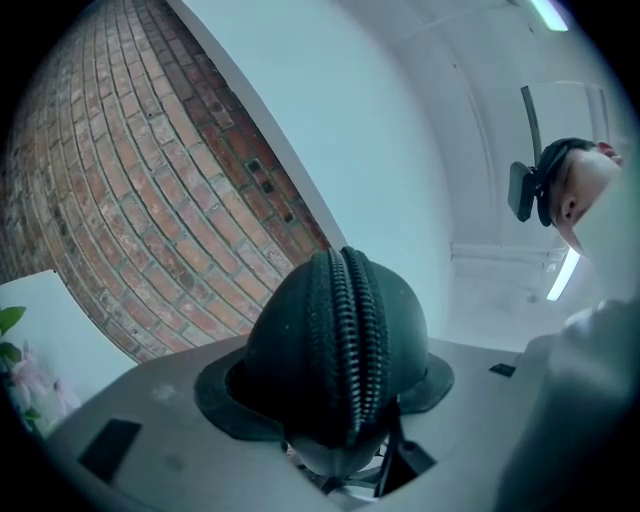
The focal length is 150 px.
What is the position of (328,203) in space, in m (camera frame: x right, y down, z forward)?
(0.013, -0.142, 0.399)

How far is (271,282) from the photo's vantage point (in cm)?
46.9

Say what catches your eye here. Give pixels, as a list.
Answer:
- glasses case (335, 335)

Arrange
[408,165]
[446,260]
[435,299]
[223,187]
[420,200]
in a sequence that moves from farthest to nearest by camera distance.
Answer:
[446,260] → [435,299] → [420,200] → [408,165] → [223,187]

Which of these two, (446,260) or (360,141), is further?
(446,260)

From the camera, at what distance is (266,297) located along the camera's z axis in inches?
18.22

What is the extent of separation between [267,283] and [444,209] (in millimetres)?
1625

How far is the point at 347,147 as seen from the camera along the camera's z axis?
0.421 meters

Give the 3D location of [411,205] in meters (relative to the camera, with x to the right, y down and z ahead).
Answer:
(0.462, -0.265, 0.713)

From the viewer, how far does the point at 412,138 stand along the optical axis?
0.731m

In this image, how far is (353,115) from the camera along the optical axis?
42.5 centimetres

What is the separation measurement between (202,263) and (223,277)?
2.75 inches

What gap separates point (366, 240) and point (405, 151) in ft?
2.008

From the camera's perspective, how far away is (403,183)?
64.8 centimetres

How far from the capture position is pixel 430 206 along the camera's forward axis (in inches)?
36.18

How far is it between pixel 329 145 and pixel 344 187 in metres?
0.132

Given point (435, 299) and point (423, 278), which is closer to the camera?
point (423, 278)

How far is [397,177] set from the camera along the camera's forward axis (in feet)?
2.008
